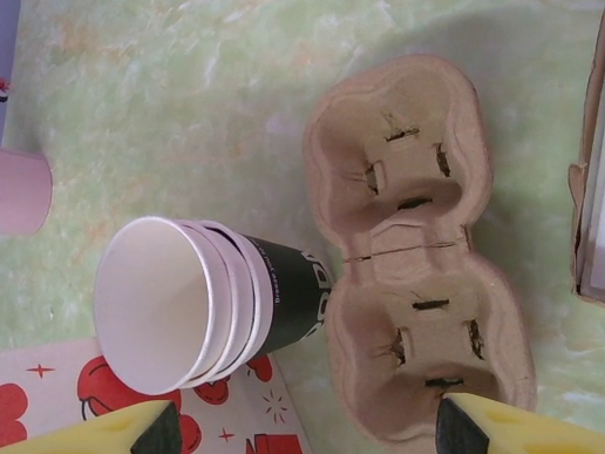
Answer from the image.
Calculate the distance from the cardboard carrier @ (420, 251) to the surface at (149, 143).
322 mm
Do you think the cardboard carrier @ (420, 251) or the surface at (110, 81) is closer to the camera?
the cardboard carrier @ (420, 251)
Seen from the camera, which is farther off, the surface at (330, 167) or the surface at (168, 235)?
the surface at (330, 167)
Tell me if the surface at (15, 228) is beyond 800 mm from the camera. (Y/N)
N
